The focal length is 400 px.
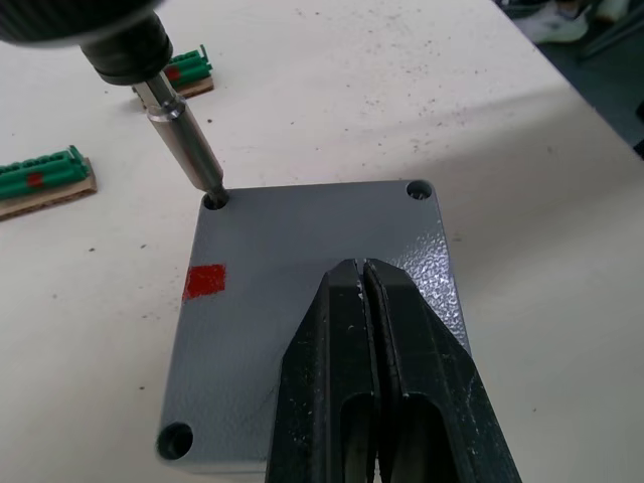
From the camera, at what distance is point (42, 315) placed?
0.170 metres

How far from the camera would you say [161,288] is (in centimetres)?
17.4

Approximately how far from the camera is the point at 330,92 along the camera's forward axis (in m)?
0.243

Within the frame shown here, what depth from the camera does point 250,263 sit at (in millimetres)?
109

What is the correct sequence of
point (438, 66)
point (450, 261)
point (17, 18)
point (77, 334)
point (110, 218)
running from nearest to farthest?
point (17, 18) < point (450, 261) < point (77, 334) < point (110, 218) < point (438, 66)

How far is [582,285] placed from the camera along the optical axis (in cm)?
16.4

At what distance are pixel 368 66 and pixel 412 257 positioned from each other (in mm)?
190

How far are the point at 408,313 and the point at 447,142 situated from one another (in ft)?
0.544

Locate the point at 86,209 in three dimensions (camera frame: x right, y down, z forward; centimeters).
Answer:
(-12.2, -1.6, 20.2)

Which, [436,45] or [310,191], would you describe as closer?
[310,191]

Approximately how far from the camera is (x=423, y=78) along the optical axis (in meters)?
0.246

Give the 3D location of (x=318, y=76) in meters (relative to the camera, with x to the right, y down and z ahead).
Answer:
(-0.003, -0.104, 0.252)

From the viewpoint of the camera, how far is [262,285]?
10.5cm

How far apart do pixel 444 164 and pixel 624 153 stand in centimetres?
9.5

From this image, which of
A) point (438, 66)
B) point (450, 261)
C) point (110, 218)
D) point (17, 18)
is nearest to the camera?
point (17, 18)

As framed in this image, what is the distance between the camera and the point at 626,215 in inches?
7.21

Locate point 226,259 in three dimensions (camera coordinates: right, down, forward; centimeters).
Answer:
(-2.7, 0.5, 11.0)

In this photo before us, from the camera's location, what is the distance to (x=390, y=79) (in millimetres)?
247

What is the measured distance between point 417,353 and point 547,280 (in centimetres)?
13.0

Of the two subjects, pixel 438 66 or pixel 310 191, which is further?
pixel 438 66

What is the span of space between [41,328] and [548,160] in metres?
0.254

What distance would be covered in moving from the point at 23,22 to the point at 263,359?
0.256 feet
